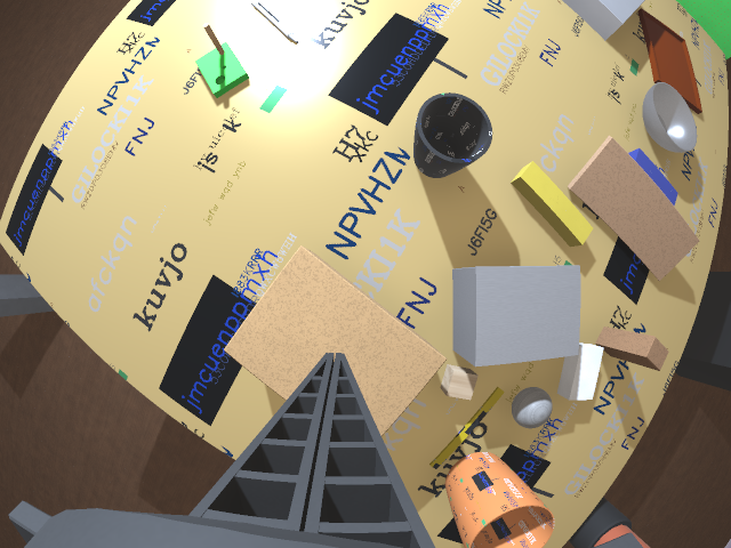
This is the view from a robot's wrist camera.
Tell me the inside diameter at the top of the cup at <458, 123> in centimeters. roughly 5.5 cm
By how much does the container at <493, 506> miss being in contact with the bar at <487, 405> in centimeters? roughly 1.4 cm
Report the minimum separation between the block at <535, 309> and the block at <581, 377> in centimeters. roughly 3.4 cm
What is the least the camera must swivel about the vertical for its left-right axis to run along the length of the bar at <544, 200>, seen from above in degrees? roughly 42°
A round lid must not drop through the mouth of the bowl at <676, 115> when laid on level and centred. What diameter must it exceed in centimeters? roughly 9.6 cm
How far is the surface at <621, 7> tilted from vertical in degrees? roughly 90°
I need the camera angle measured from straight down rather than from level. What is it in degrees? roughly 2°
